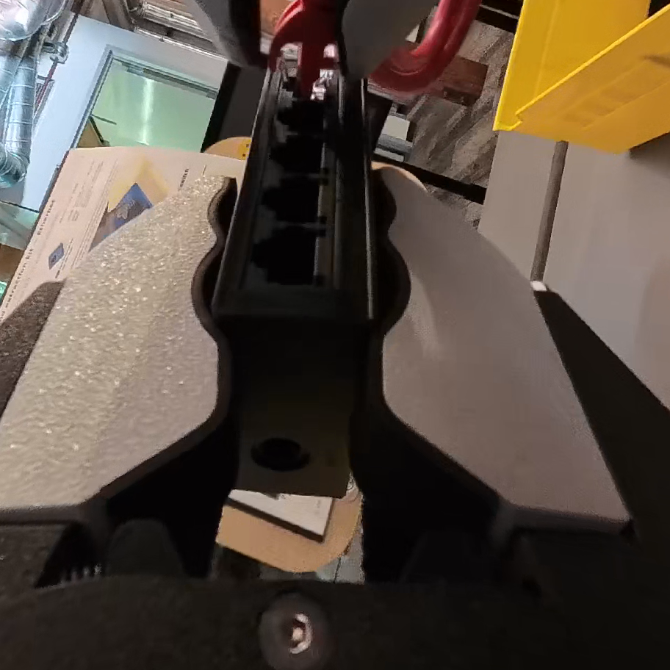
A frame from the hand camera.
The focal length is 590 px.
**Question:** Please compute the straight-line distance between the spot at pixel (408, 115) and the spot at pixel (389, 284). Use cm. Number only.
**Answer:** 486.0

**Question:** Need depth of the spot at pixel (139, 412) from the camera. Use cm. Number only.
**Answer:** 7.4

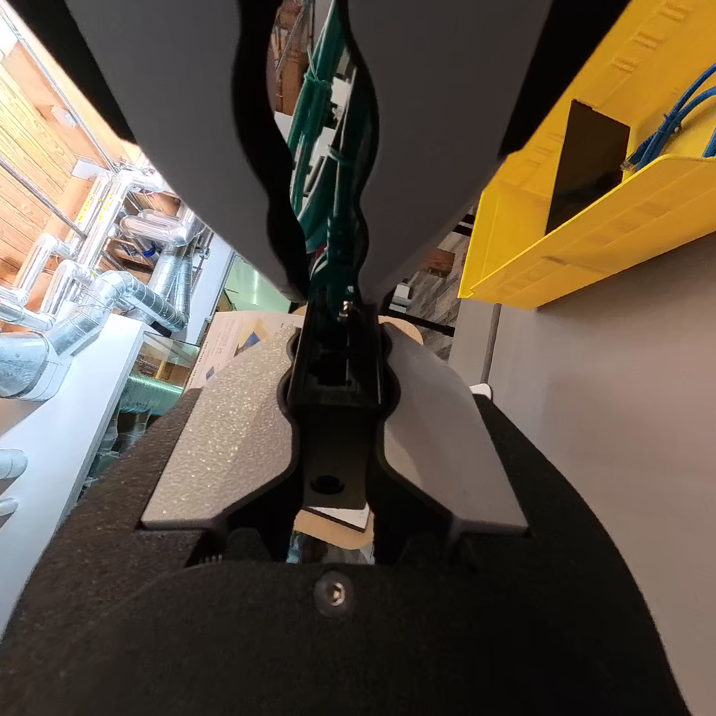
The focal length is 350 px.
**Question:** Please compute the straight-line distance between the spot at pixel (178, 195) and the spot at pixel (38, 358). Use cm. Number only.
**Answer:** 303.1

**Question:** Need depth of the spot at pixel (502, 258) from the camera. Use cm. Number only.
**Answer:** 50.7

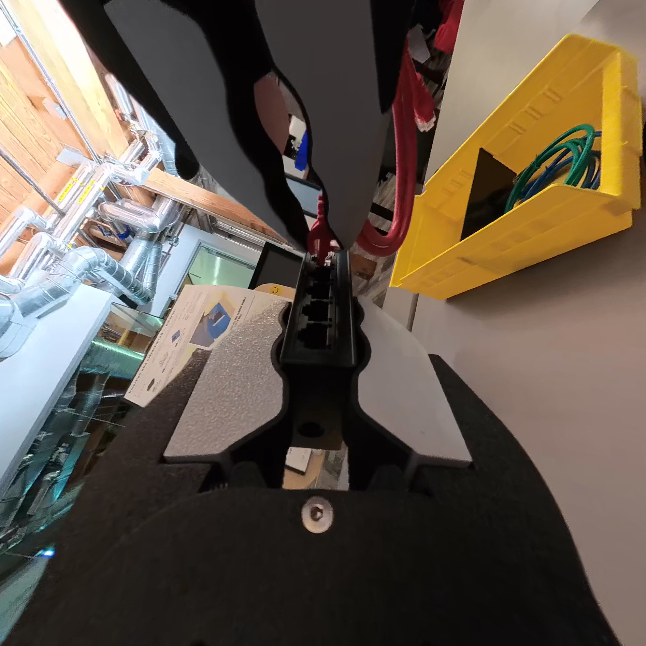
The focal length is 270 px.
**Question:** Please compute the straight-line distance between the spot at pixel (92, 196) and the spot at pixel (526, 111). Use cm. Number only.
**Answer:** 330.9

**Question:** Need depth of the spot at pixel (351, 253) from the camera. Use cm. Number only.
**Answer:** 327.7

